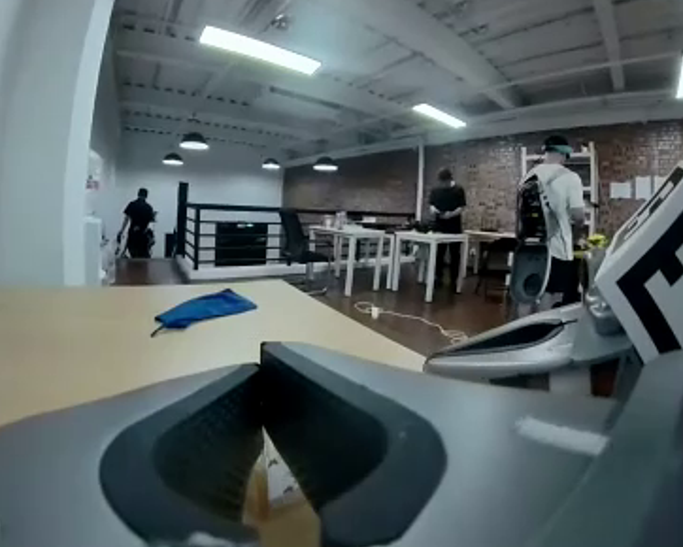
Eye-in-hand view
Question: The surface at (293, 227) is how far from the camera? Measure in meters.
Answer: 3.154 m

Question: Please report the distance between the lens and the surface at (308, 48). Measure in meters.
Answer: 2.725 m

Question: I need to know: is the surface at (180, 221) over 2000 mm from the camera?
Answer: Yep

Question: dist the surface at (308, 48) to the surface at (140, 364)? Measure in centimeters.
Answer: 365.9 cm

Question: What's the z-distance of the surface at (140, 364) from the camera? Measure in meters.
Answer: 0.383 m

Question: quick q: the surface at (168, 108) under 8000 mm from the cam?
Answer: Yep

